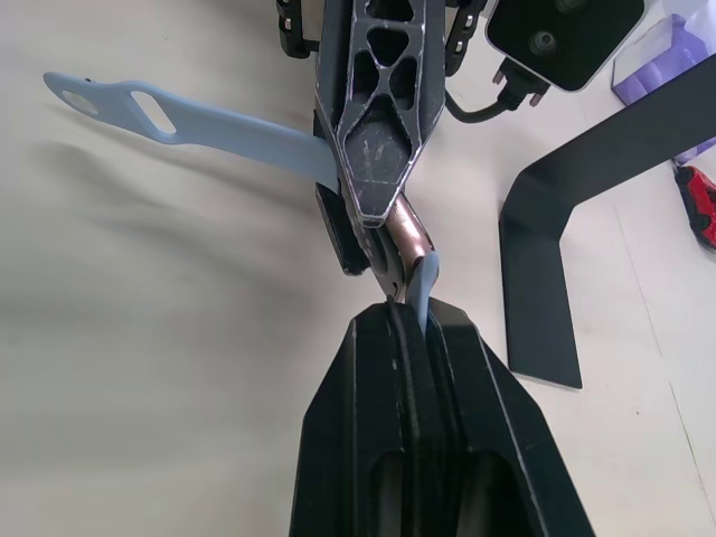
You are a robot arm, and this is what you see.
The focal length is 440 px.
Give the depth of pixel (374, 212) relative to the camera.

9 centimeters.

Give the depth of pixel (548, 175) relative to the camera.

25 centimeters.

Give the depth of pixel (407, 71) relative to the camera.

9 centimeters.

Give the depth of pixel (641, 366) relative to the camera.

28 centimeters.

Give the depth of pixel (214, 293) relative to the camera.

15 centimeters.

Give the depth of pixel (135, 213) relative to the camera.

15 centimeters.

